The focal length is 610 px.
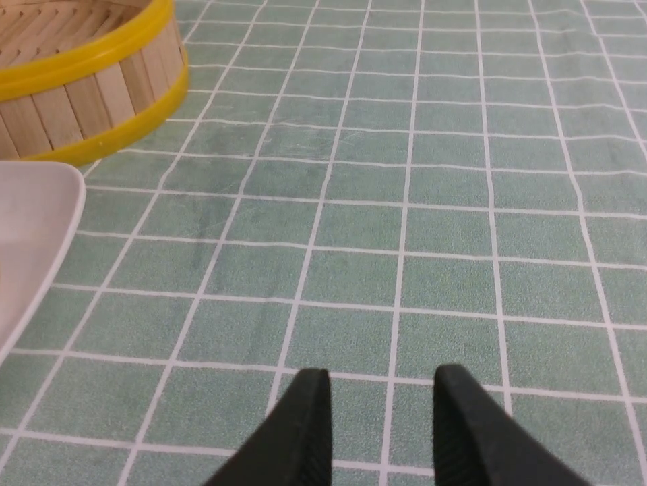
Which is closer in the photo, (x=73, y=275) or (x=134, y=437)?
(x=134, y=437)

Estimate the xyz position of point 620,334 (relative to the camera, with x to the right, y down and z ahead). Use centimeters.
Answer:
(12.1, 3.7, 24.4)

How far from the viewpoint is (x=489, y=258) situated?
28.7 cm

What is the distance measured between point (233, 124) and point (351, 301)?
18.2 centimetres

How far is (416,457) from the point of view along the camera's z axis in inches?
8.45

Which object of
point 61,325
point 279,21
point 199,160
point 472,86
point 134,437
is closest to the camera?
point 134,437

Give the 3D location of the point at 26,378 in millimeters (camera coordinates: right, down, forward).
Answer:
(-124, 57, 263)

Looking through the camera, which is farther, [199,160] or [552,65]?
[552,65]

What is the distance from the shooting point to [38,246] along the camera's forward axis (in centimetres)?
30.4

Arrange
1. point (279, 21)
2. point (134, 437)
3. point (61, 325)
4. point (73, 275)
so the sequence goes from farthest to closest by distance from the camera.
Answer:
point (279, 21), point (73, 275), point (61, 325), point (134, 437)

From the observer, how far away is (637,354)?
0.774ft

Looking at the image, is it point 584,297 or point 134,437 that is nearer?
point 134,437

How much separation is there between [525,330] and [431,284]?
0.154 ft

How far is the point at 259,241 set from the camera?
316mm

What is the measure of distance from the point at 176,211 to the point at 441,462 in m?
0.262

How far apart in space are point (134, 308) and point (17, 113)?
0.129 m

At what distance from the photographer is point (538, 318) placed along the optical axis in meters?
0.256

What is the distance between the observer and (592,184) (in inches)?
12.59

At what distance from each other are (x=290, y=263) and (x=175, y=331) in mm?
63

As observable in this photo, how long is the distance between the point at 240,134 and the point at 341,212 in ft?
0.358

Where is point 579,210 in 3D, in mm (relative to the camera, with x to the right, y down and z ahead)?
(130, -16, 305)

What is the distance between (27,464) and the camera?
0.230 m

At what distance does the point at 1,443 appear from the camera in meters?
0.240
